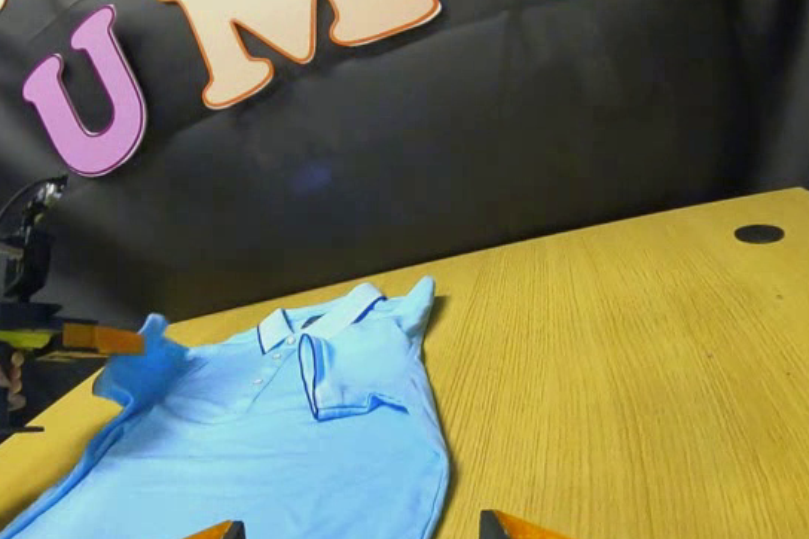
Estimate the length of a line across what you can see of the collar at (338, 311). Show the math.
Real size ~ 16.7 cm
Opposite edges: (258, 337), (384, 298)
Size in pixels = sqrt((384 - 258)**2 + (337 - 298)**2) = 132 px
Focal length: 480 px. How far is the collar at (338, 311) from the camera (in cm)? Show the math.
Depth = focal length * real size / size in pixels = 480 * 16.7 / 132 = 60.7 cm
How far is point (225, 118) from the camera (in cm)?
63.1
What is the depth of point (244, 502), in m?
0.289
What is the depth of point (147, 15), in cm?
55.7
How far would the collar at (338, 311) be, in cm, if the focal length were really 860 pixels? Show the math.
Depth = focal length * real size / size in pixels = 860 * 16.7 / 132 = 108.8 cm
